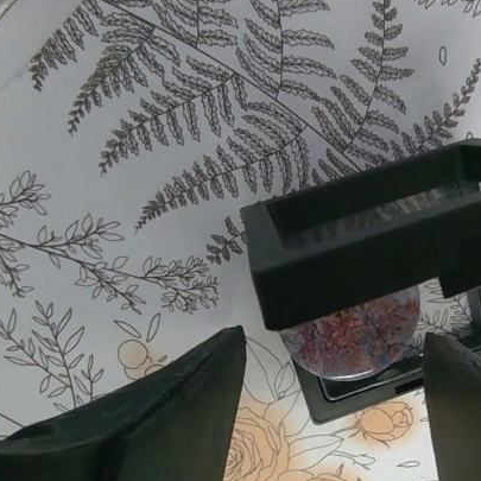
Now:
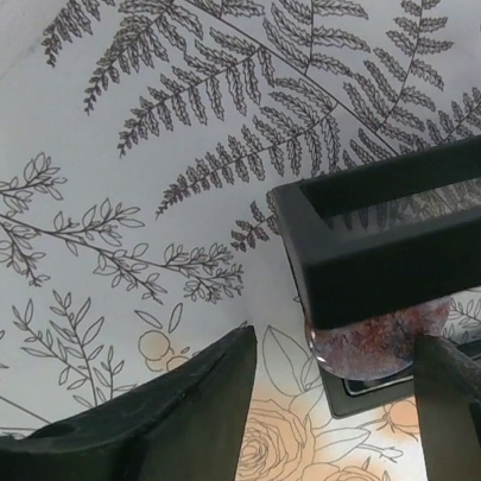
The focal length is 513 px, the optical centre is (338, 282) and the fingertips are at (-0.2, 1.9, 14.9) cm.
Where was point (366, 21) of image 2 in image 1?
[332, 51]
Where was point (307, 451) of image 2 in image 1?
[281, 458]
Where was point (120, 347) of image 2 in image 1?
[100, 356]
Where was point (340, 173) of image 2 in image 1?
[307, 190]
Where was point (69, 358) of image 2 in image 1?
[50, 366]
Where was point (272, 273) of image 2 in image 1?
[246, 285]
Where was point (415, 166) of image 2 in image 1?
[374, 180]
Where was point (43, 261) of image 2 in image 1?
[26, 273]
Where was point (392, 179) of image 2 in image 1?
[353, 193]
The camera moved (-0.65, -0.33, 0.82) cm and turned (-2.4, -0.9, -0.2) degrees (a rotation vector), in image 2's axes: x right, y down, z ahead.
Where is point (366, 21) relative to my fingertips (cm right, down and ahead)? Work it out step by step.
In image 1: (332, 51)
Lens distortion: small
Without the rotation = (332, 51) rotated by (2.4, 0.9, 0.2) degrees = (341, 25)
Disparity in x = 341 - 366 = -25 px
Pixels from centre = 341 - 338 = 3 px
Depth = (focal length * move right - pixels from centre * move ahead) / disparity = (513 * (-0.65) - 3 * 0.82) / (-25) = (-333.45 - 2.46) / (-25) = -335.91 / (-25) = 13.4 cm
Right of the camera = (x - centre x) * depth / focal length = (366 - 338) * 13.4 / 513 = 0.7 cm
Down from the camera = (y - centre y) * depth / focal length = (21 - 282) * 13.4 / 513 = -6.8 cm
From the fingertips = (right, down, depth) - fingertips = (0.7, -6.8, 13.4) - (-0.2, 1.9, 14.9) = (0.9, -8.7, -1.5) cm
Is that point where the fingertips would close? no
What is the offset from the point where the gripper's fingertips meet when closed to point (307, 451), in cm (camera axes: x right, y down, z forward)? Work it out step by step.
In image 1: (281, 458)
Lens distortion: small
Without the rotation = (281, 458) rotated by (2.4, 0.9, 0.2) degrees = (289, 434)
Disparity in x = 289 - 307 = -18 px
Pixels from centre = 289 - 338 = -49 px
Depth = (focal length * move right - pixels from centre * move ahead) / disparity = (513 * (-0.65) - (-49) * 0.82) / (-18) = (-333.45 - (-40.18)) / (-18) = -293.27 / (-18) = 16.3 cm
Right of the camera = (x - centre x) * depth / focal length = (307 - 338) * 16.3 / 513 = -1.0 cm
Down from the camera = (y - centre y) * depth / focal length = (451 - 282) * 16.3 / 513 = 5.4 cm
From the fingertips = (right, down, depth) - fingertips = (-1.0, 5.4, 16.3) - (-0.2, 1.9, 14.9) = (-0.8, 3.5, 1.4) cm
Is that point where the fingertips would close? no
